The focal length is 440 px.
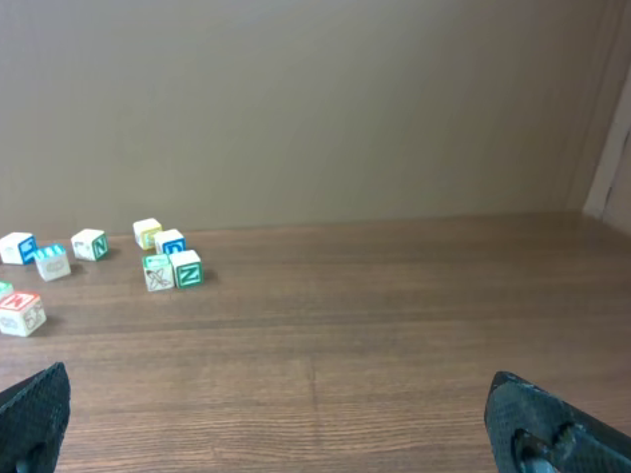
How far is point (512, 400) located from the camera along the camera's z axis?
3.49 inches

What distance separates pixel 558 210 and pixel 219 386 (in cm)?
60.3

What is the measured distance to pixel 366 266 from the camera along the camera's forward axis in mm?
534

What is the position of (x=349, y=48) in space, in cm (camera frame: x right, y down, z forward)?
(4.2, -23.7, 54.9)

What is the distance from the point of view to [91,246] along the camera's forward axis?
0.523 meters

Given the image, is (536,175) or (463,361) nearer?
(463,361)

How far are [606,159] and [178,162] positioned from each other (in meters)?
0.619

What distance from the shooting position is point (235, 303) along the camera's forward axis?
0.453m

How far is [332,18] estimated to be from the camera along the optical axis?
530 mm

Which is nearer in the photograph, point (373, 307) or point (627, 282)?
point (373, 307)

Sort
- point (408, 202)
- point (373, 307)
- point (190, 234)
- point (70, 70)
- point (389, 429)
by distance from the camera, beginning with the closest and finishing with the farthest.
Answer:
point (389, 429) < point (373, 307) < point (70, 70) < point (190, 234) < point (408, 202)

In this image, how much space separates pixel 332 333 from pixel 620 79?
1.809 ft

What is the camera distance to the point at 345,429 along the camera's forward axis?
317 mm

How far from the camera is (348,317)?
0.441 meters

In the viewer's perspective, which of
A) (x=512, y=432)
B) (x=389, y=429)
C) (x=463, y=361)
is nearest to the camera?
(x=512, y=432)

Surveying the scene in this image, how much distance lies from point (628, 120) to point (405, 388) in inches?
21.06

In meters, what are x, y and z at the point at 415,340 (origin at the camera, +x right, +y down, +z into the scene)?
(0.092, 0.096, 0.412)

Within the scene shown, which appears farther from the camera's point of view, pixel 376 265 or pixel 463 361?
pixel 376 265

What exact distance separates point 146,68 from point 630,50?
0.637 m

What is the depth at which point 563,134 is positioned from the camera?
652 mm

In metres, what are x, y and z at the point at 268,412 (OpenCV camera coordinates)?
(-0.036, 0.133, 0.326)

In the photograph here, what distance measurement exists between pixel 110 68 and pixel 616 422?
607 mm

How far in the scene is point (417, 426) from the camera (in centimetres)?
32.1
